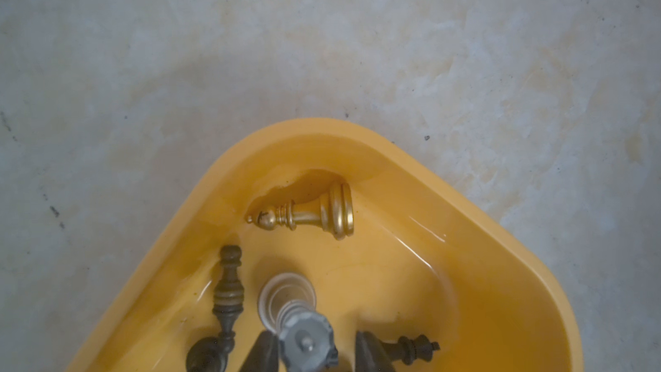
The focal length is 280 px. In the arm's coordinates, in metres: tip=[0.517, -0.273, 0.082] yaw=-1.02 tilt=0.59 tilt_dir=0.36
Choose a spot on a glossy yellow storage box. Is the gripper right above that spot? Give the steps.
Glossy yellow storage box: pixel (431, 270)
Spot straight below the gripper: (293, 292)
Error right in the picture: about 0.081 m
Error up in the picture: about 0.006 m
Picture right, in the arm's axes = (cos(yaw), sin(yaw)) = (cos(-1.02), sin(-1.02)) = (0.523, -0.852)
Picture up, in the arm's axes = (-sin(yaw), cos(yaw)) = (0.852, 0.523)
Move = error right * picture right + error up * picture up = 0.081 * (0.523, -0.852) + 0.006 * (0.852, 0.523) = (0.047, -0.066) m
Target = tip + move = (0.517, -0.273) + (0.047, -0.066) = (0.564, -0.339) m
Distance to move = sqrt(0.047^2 + (-0.066)^2) = 0.081 m
Lined up (within 0.02 m)? 0.081 >= 0.02, so no
